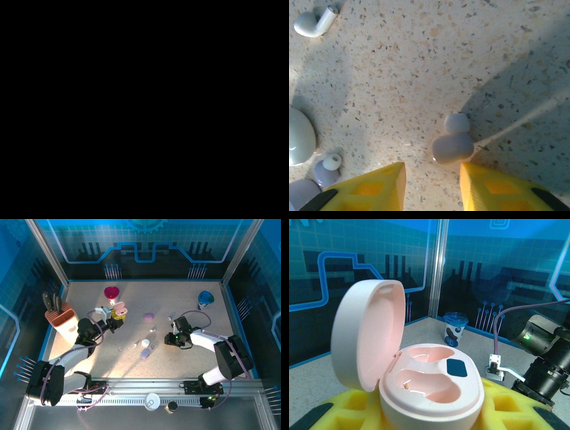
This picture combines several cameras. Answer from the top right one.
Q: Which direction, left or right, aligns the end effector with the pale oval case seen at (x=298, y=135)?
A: left
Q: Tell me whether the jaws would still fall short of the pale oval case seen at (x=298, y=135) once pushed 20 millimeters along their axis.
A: yep
